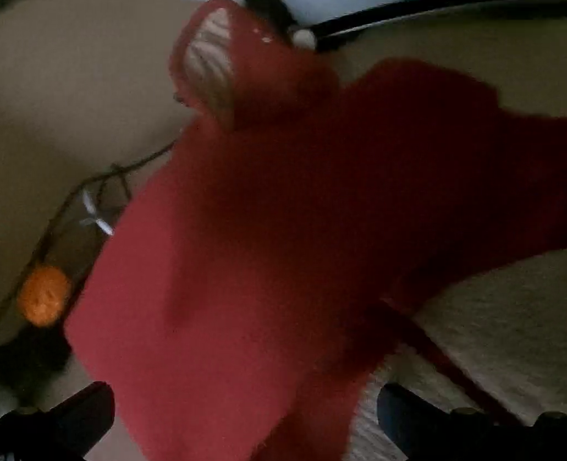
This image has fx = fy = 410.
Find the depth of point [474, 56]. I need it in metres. 0.369
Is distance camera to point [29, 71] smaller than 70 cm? Yes.
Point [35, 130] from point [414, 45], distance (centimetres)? 44.0
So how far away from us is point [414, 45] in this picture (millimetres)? 449
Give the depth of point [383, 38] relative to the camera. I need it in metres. 0.490
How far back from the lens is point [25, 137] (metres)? 0.358
